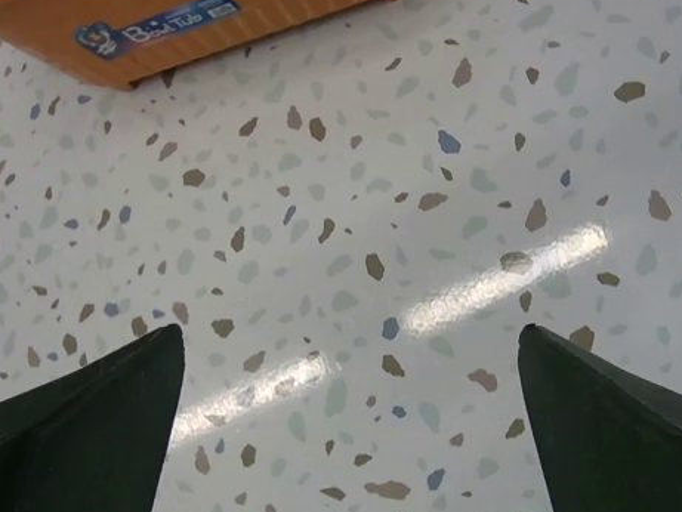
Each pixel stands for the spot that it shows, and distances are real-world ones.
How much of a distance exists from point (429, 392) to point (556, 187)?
0.161 metres

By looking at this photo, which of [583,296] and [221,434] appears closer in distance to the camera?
[583,296]

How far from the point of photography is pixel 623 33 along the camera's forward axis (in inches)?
15.26

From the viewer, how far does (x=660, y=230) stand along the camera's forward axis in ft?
1.173

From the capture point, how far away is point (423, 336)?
1.293 feet

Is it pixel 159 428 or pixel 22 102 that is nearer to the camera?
pixel 159 428

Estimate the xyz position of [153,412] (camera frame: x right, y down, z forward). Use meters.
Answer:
(-0.041, 0.034, 0.127)

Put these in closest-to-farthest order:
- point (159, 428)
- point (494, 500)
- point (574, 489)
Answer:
point (574, 489)
point (159, 428)
point (494, 500)

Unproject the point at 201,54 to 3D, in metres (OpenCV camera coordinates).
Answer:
(-0.110, -0.160, 0.465)

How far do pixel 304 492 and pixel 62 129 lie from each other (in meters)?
0.387

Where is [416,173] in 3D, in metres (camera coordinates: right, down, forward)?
(0.054, -0.059, 0.418)

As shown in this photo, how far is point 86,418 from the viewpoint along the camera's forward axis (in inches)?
3.78

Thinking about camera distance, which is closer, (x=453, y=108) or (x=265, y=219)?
(x=453, y=108)

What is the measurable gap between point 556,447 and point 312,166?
35.0 centimetres

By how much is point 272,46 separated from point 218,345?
9.61 inches

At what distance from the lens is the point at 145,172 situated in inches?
19.60

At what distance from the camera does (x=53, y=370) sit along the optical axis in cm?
49.3

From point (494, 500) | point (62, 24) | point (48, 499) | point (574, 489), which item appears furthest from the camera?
point (62, 24)

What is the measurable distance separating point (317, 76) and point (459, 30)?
4.44 inches

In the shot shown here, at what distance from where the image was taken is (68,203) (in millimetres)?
520

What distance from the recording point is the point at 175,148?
492mm

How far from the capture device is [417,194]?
0.415 metres
